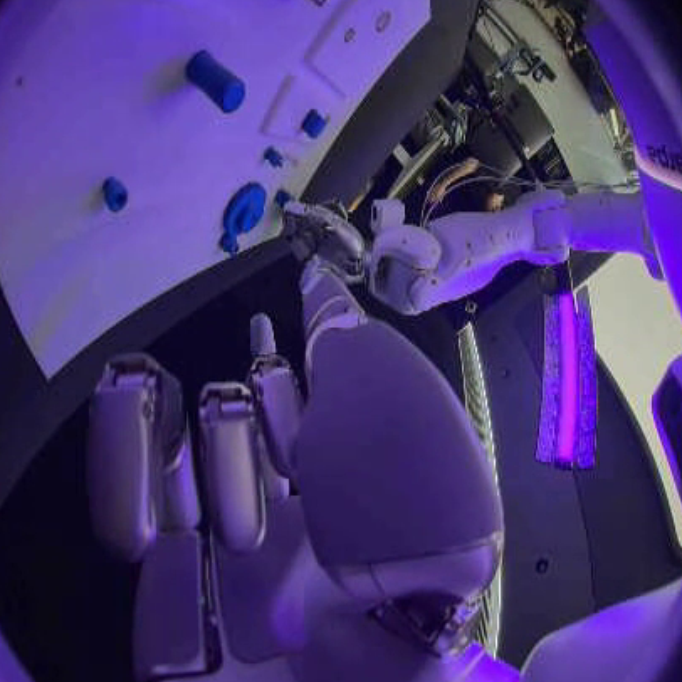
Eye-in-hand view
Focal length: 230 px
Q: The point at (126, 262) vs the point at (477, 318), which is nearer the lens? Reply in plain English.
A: Looks like the point at (126, 262).
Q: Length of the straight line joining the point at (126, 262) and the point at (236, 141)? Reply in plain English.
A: Close to 5.0 inches.
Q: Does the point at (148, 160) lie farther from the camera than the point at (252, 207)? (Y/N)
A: N
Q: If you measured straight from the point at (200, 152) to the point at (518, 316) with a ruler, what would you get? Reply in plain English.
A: Just about 104.1 inches.
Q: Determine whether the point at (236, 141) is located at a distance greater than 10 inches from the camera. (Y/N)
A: N
